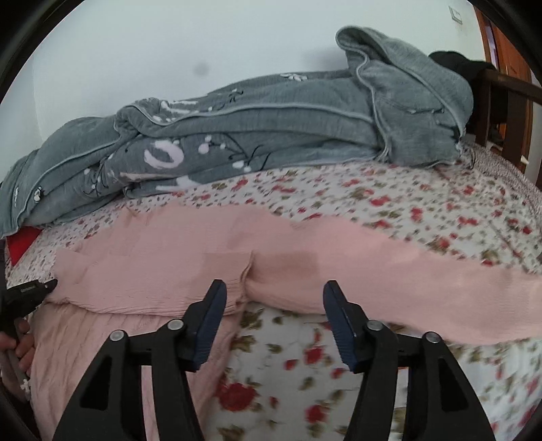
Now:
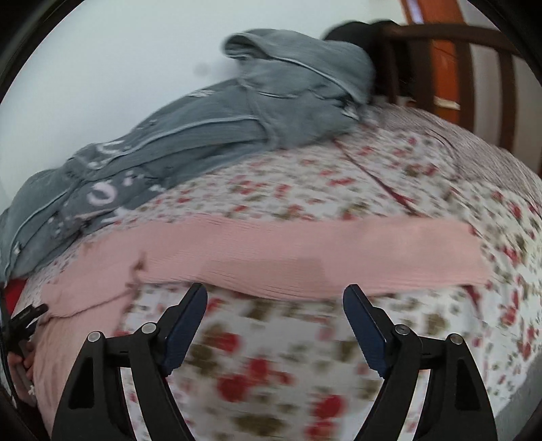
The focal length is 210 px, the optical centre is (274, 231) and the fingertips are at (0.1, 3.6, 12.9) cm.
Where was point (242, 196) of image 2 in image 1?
[371, 207]
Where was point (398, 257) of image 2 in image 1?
[528, 310]
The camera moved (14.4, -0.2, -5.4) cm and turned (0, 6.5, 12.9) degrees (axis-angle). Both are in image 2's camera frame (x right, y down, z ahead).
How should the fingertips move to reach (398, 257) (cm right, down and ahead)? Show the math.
Match in image 1: (528, 310)
Lens distortion: too large to triangulate
Depth by eye: about 15.1 cm
Right of the camera: about 10.3 cm
Down from the camera: about 2.2 cm
From the fingertips = (right, down, depth) - fingertips = (10.3, 2.2, 15.1) - (0.1, 3.6, 12.9) = (10.2, -1.4, 2.2) cm
Would closing now pinch that exact spot? no
